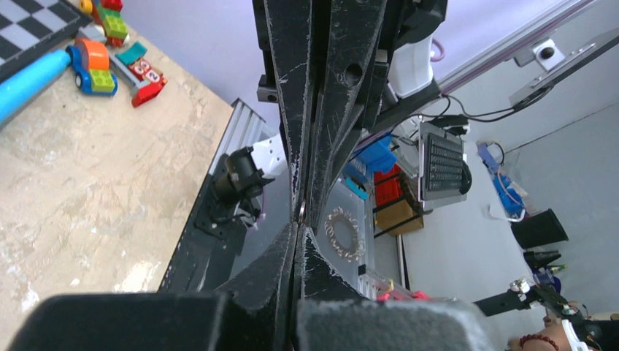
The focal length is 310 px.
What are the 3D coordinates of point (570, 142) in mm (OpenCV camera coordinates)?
(2286, -314, 2768)

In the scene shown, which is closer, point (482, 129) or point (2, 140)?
point (2, 140)

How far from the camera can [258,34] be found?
0.158m

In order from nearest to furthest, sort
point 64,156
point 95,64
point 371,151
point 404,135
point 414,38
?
1. point 414,38
2. point 64,156
3. point 95,64
4. point 404,135
5. point 371,151

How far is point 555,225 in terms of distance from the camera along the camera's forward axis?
7.572ft

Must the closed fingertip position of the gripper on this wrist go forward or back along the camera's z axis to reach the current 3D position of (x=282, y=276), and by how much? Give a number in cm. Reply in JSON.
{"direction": "back", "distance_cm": 6.2}

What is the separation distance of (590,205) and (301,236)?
311.3 centimetres

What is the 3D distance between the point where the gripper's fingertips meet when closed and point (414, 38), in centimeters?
21.7

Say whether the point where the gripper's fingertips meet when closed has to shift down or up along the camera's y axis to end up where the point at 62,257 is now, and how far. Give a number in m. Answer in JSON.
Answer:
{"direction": "down", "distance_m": 0.084}

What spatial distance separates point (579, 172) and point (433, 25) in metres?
3.131

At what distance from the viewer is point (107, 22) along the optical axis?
0.597m

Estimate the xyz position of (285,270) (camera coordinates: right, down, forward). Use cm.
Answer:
(-0.8, 2.7, 9.0)

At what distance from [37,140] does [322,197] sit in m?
0.523

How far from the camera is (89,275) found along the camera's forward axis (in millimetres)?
439

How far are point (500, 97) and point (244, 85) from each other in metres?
1.966

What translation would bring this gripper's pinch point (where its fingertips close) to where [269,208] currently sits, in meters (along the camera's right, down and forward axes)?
(-0.099, 0.049, 0.606)

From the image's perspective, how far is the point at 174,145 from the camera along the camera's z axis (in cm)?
64.3

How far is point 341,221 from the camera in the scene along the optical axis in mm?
954

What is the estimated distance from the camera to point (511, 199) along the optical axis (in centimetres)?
266.3

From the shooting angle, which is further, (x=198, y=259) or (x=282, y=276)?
(x=198, y=259)

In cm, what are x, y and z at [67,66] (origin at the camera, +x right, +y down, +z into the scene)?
(-42.7, -19.3, 53.5)

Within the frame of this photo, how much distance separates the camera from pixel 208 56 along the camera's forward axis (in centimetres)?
75.6

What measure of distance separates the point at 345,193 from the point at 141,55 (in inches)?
27.10

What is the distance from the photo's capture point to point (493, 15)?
2.124 feet

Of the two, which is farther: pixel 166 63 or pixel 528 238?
pixel 528 238

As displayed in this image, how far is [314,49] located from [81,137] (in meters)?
0.532

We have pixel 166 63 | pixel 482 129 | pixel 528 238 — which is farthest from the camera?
pixel 482 129
